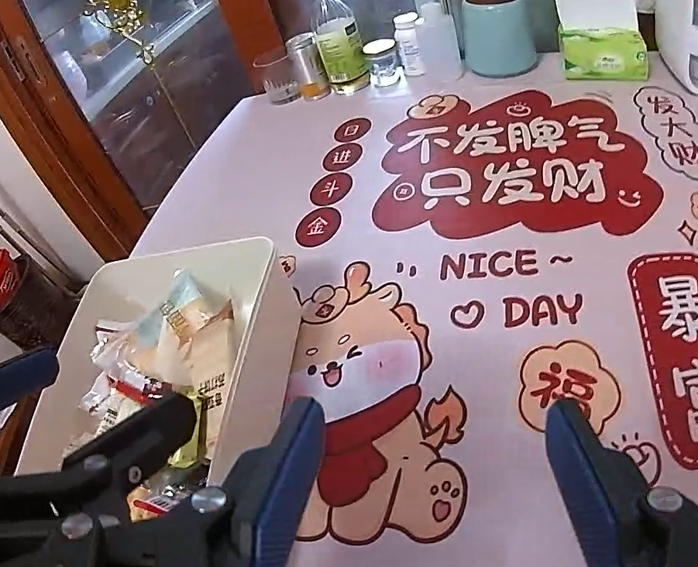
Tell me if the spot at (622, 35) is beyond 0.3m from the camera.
yes
